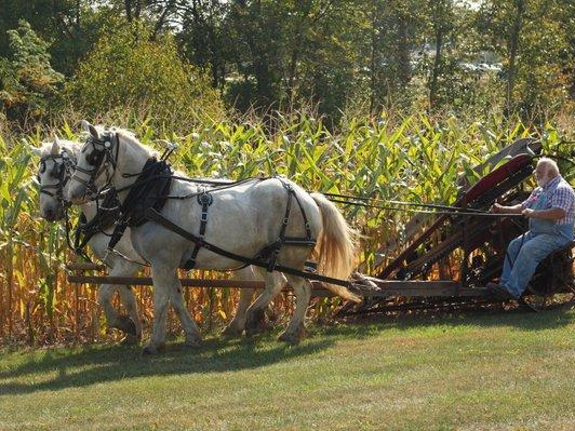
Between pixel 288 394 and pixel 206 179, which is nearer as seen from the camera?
pixel 288 394

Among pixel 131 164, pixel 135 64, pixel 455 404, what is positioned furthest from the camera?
pixel 135 64

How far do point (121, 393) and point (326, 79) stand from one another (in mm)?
31553

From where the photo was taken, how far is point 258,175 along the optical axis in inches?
555

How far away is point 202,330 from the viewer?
1386cm

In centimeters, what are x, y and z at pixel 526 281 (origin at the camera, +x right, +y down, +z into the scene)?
(243, 67, 1286)

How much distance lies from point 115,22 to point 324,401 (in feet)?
95.3

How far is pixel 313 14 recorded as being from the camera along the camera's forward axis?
41342 mm

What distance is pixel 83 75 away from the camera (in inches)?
1250

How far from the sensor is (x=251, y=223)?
40.1 feet

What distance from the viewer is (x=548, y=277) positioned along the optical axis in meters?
13.5

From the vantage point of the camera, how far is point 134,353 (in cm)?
1254

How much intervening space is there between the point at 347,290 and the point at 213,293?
6.06 ft

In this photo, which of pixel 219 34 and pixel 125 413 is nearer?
pixel 125 413

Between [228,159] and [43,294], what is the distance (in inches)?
103

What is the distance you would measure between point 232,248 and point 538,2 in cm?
2529

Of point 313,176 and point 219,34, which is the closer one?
point 313,176

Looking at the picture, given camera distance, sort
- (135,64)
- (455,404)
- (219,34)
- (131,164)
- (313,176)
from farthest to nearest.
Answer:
1. (219,34)
2. (135,64)
3. (313,176)
4. (131,164)
5. (455,404)

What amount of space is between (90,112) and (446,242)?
59.8 feet

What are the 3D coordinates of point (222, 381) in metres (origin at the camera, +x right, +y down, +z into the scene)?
(-0.54, 1.37, 10.46)

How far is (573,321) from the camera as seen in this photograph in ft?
42.1

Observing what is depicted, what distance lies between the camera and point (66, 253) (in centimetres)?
1365

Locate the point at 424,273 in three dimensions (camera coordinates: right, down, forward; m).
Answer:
(1.48, 0.63, 13.76)
